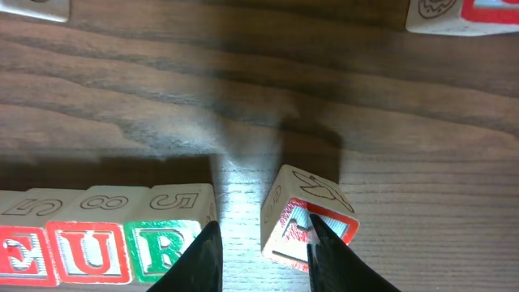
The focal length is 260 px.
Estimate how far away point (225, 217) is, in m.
0.13
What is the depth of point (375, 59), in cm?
10.9
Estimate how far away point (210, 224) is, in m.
0.09
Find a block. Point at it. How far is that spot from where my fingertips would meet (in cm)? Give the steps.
Where the fingertips would meet: at (256, 241), depth ~ 9.5 cm
Block: at (303, 194), depth ~ 10.1 cm
Forward = object depth - fingertip depth = 10.1 - 9.5 = 0.6 cm
Right of the fingertips ~ 1.8 cm
Down from the fingertips ~ -1.6 cm
Distance = sqrt(forward**2 + right**2 + down**2) = sqrt(0.6**2 + 1.8**2 + (-1.6)**2) = 2.5 cm
